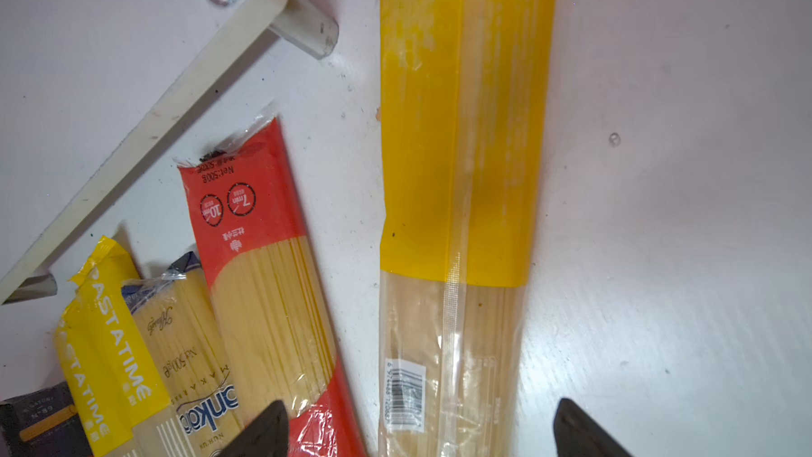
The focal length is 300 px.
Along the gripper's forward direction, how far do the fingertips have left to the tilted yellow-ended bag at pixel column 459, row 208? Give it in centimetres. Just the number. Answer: 7.5
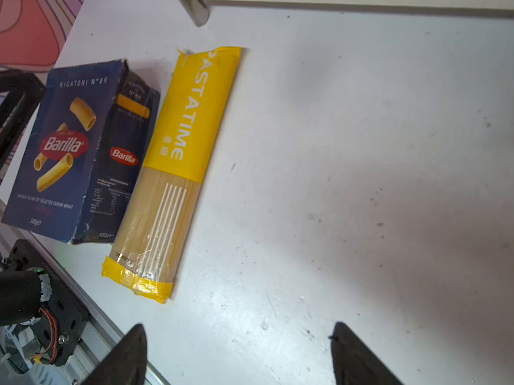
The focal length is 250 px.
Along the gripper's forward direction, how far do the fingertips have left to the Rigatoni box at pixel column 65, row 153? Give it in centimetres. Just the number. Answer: 21.7
